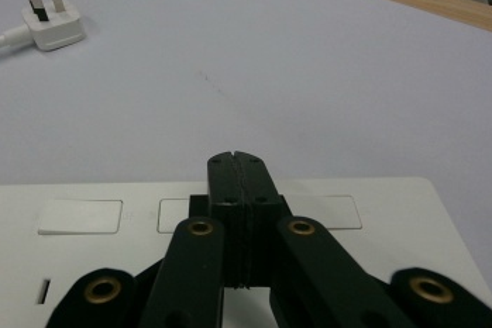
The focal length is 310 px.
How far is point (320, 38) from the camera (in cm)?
22.2
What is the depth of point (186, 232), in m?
0.07
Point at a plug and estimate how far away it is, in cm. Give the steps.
Location: (52, 19)
Opposite edges: (27, 24), (75, 8)
Apparent size = √((75 - 27)² + (24 - 8)²) = 51 px
True size ≈ 3.5 cm
Depth = focal length · true size / apparent size = 310 · 3.5 / 51 = 21.3 cm
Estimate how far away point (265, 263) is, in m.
0.08
